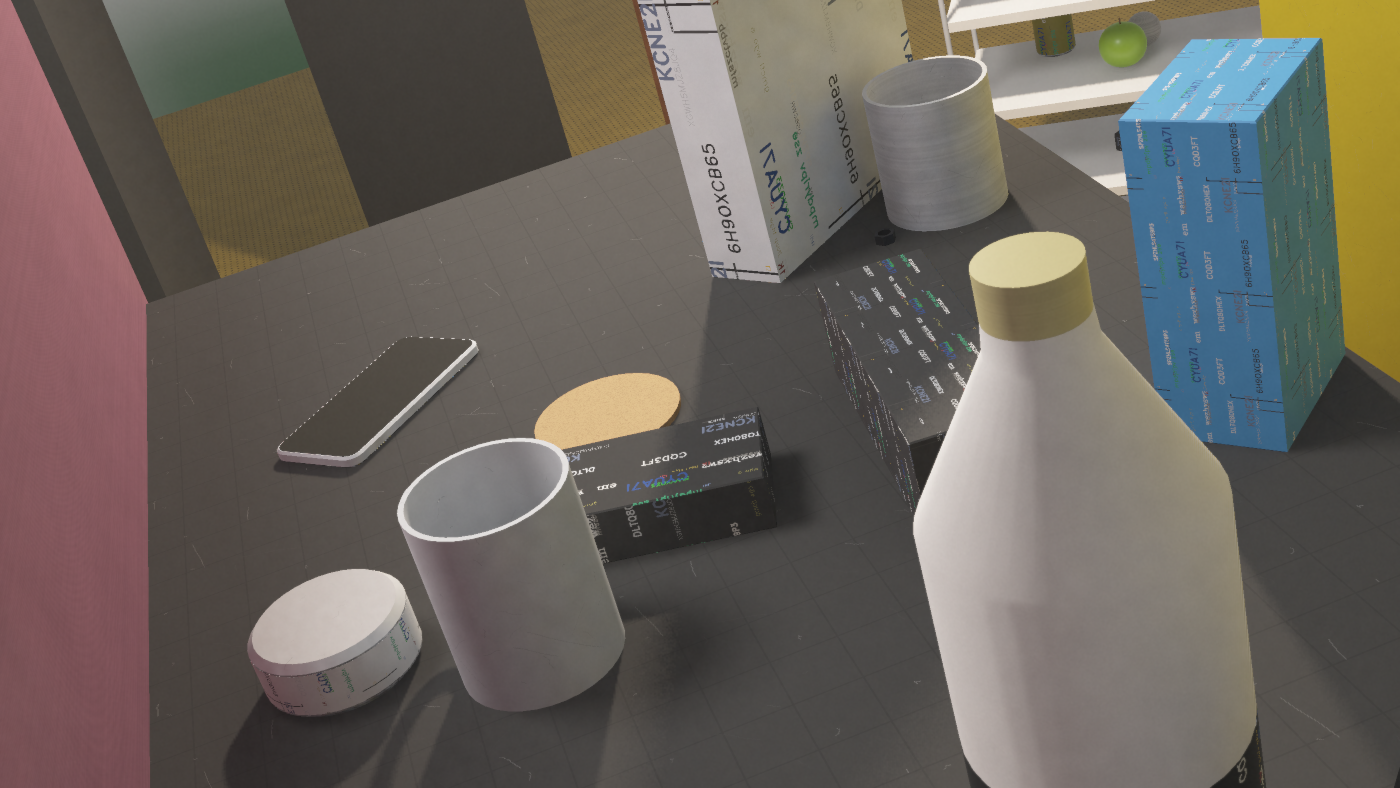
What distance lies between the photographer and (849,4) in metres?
1.206

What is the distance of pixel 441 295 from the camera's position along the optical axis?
4.262 feet

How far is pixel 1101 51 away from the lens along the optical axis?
2843mm

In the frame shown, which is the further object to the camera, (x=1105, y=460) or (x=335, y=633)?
(x=335, y=633)

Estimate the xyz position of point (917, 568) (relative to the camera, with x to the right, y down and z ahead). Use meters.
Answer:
(0.108, 0.087, 0.873)

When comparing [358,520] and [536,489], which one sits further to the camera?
[358,520]

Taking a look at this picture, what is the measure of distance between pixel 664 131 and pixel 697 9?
0.387 metres

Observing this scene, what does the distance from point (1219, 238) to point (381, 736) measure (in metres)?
0.472

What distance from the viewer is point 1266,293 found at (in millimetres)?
836

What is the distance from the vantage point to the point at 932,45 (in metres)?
4.119

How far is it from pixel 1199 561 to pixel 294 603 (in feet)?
1.896

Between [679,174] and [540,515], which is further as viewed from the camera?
[679,174]

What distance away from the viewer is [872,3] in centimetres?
122.9

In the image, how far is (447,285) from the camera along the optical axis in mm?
1312

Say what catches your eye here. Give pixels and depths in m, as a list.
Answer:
- box [1237,236]: 0.828 m
- coaster [609,410]: 1.079 m

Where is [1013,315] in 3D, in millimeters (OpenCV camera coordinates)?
(80, -20, 446)

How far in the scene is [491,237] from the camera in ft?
4.497

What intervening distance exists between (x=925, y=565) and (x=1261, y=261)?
41.1 cm
